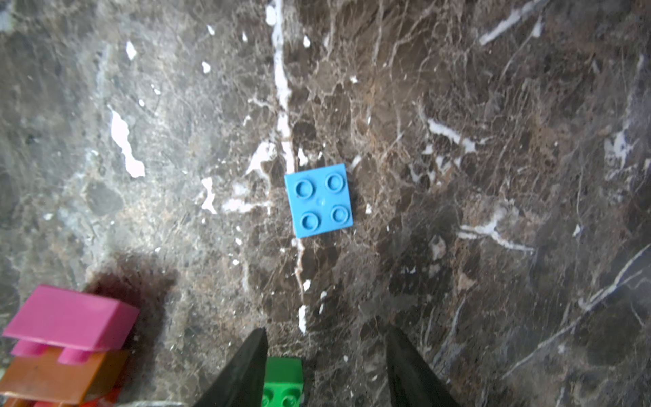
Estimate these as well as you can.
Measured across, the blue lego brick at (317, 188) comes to three centimetres.
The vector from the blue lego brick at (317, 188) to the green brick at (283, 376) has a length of eleven centimetres.
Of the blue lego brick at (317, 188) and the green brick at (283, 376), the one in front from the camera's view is the blue lego brick.
